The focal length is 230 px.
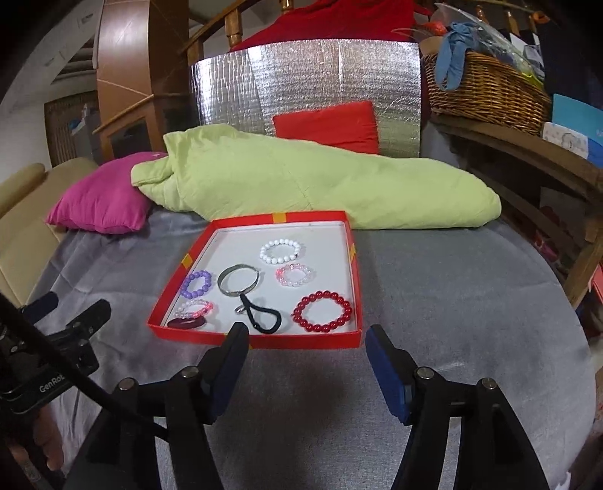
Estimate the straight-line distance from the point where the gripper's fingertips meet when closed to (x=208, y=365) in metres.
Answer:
0.066

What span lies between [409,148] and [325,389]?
0.952 m

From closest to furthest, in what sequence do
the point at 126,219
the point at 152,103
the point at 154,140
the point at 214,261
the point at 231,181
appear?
the point at 214,261 < the point at 231,181 < the point at 126,219 < the point at 152,103 < the point at 154,140

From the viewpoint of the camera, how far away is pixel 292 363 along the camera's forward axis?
21.8 cm

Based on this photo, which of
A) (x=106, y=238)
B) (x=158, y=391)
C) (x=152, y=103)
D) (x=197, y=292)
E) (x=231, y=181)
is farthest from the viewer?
(x=152, y=103)

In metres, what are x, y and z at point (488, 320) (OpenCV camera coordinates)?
(0.236, 0.070, 0.222)

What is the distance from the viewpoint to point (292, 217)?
42.1cm

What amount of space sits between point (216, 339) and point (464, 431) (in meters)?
0.237

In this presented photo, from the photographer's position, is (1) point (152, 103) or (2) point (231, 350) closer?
(2) point (231, 350)

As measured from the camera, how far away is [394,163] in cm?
43.7

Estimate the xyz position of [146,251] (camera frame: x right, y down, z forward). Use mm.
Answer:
(-368, -33, 445)

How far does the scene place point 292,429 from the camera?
0.163 metres

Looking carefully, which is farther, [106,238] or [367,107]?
[367,107]

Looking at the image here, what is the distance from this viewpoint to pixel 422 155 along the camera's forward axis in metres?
0.846

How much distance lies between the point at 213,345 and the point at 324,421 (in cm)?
14.9

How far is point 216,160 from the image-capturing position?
0.406 meters

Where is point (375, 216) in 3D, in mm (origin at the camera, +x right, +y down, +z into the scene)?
(125, -89, 393)

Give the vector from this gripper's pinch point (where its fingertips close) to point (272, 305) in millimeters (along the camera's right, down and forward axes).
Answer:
(-41, 11, 150)

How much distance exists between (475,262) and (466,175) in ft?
0.638

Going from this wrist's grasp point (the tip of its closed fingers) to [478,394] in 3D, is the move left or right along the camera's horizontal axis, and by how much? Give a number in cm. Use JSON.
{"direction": "right", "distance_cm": 6.0}

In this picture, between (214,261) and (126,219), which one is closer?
(214,261)

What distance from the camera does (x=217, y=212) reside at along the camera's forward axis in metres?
0.442

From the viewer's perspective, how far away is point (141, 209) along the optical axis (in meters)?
0.468

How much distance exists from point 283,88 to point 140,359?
0.995 metres

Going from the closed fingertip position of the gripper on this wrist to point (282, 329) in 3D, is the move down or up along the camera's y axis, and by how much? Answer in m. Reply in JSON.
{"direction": "down", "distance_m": 0.034}

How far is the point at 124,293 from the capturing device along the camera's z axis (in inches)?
12.66

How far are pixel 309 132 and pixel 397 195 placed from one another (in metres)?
0.581
